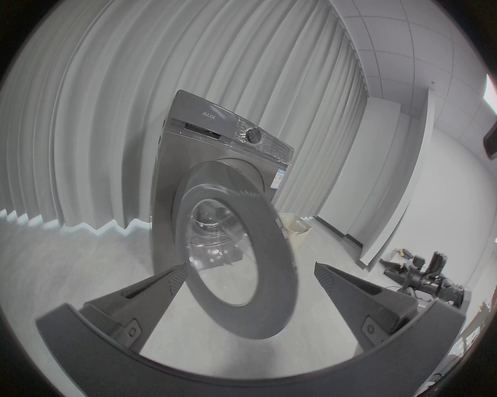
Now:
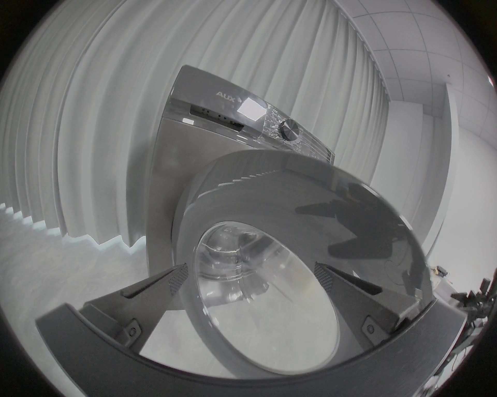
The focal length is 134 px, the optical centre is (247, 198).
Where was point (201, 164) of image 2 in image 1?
[192, 161]
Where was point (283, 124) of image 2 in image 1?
[249, 131]
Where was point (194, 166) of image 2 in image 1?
[187, 163]
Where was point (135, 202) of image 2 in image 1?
[128, 188]
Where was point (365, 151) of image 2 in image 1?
[337, 141]
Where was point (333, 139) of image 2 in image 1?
[303, 131]
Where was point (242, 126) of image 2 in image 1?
[219, 136]
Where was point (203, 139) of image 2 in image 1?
[193, 146]
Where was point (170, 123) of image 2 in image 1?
[170, 134]
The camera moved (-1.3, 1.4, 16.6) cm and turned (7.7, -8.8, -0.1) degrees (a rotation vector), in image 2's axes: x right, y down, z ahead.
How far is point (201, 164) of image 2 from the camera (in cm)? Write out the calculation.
In image 1: (192, 161)
Lens distortion: small
Corrected for the turn = (192, 161) rotated by (-7.7, 8.8, 0.1) degrees = (216, 181)
Disparity in y = 181 − 164 = 17 px
Pixels from centre = 181 − 198 = -17 px
Depth = (focal length × move down − pixels from centre × move ahead) ÷ disparity = (134 × 1.4 − (-17) × 16.6) ÷ 17 = (187.6 − (-282.2)) ÷ 17 = 469.8 ÷ 17 = 27.6 cm
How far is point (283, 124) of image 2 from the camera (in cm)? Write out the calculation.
In image 1: (249, 131)
Lens distortion: too large to triangulate
Estimated depth ≈ 31.7 cm
